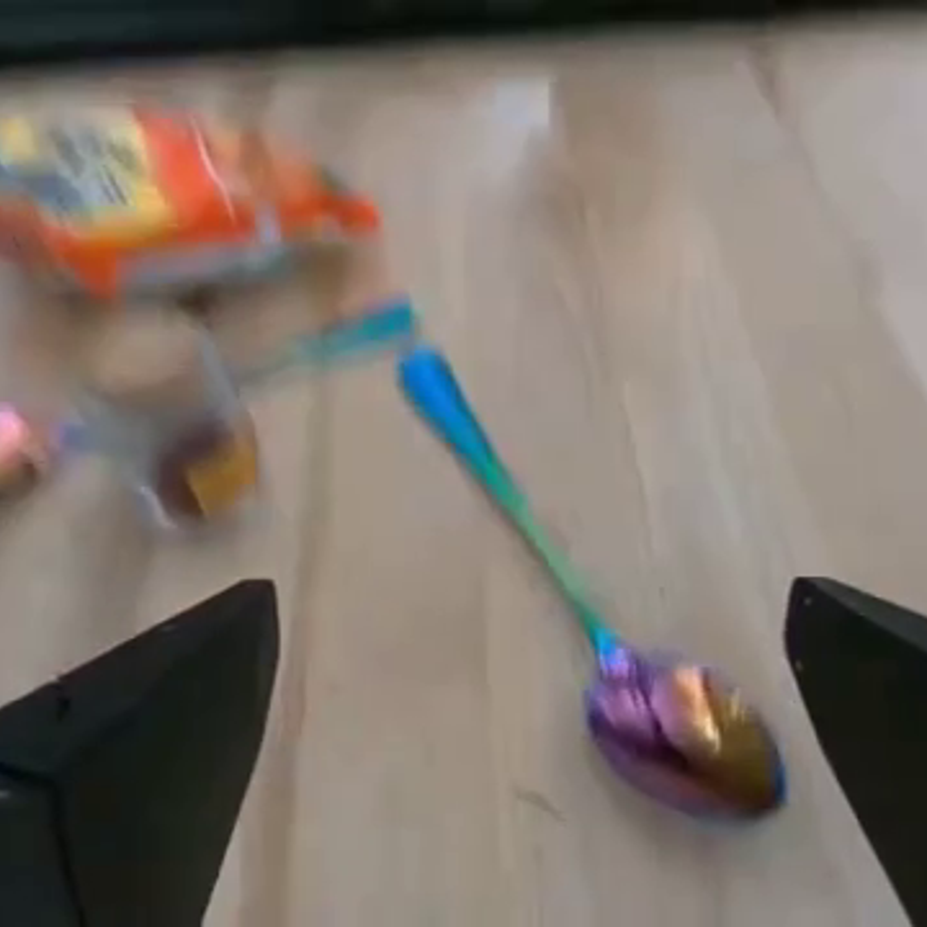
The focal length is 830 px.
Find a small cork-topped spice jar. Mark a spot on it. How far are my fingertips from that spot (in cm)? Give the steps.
Where the fingertips would meet: pixel (529, 606), depth ~ 10.9 cm
Small cork-topped spice jar: pixel (168, 423), depth ~ 20.8 cm
Forward = object depth - fingertip depth = 20.8 - 10.9 = 9.9 cm
Right of the fingertips ~ -8.1 cm
Down from the fingertips ~ -2.9 cm
Distance = sqrt(forward**2 + right**2 + down**2) = sqrt(9.9**2 + (-8.1)**2 + (-2.9)**2) = 13.1 cm
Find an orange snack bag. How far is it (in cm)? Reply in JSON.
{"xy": [140, 202], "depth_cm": 25.9}
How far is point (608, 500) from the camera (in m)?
0.239
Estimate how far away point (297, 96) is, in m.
0.401
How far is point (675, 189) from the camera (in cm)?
33.4
